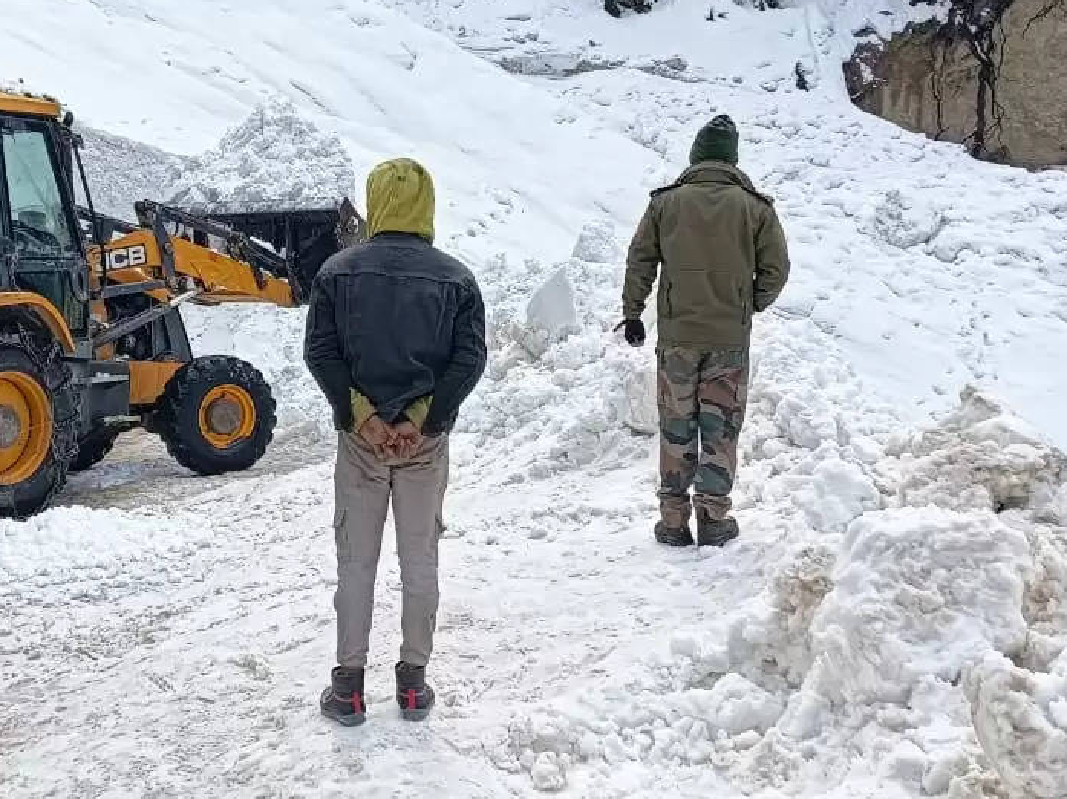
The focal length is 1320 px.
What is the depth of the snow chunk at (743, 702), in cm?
380.1
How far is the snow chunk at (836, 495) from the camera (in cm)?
468.0
